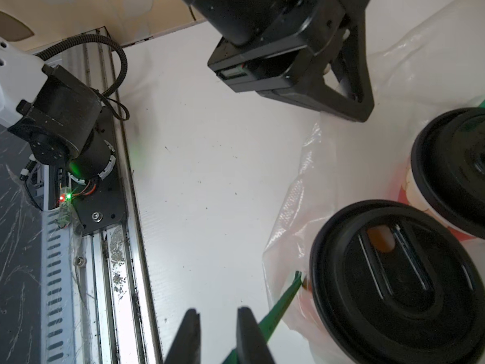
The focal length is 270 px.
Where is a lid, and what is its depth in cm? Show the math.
Position in the image: (397, 284)
Edge pixels: (331, 335), (466, 254)
Apparent size = √((466 − 331)² + (335 − 254)²) = 157 px
Real size ≈ 8.6 cm
Distance from the camera = focal length × real size / apparent size = 270 × 8.6 / 157 = 14.8 cm
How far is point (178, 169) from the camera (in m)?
0.402
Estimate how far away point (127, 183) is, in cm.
39.8
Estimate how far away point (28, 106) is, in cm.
26.6
